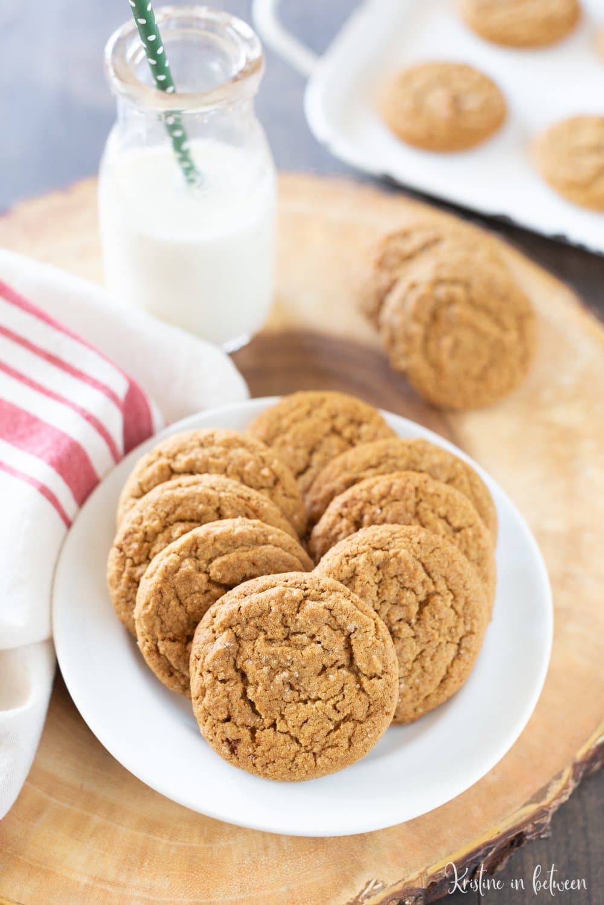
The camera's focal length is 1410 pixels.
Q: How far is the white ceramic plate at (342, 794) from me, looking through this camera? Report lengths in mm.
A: 462
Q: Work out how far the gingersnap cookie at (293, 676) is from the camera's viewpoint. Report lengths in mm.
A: 451
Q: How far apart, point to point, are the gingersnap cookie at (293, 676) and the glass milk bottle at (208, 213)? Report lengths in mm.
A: 211
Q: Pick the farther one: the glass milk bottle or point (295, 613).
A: glass milk bottle
